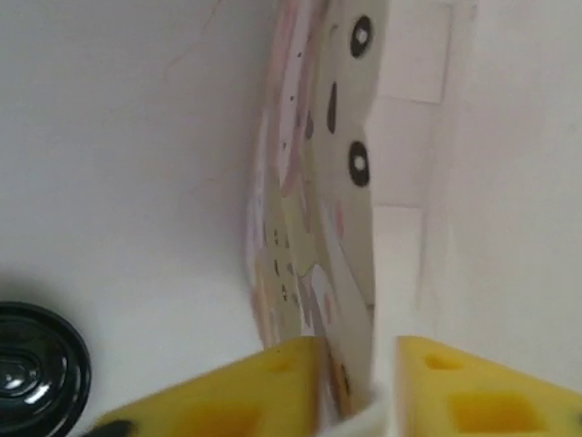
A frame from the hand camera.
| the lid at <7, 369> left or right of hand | Left |
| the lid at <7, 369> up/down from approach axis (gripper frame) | 15.2 cm down |
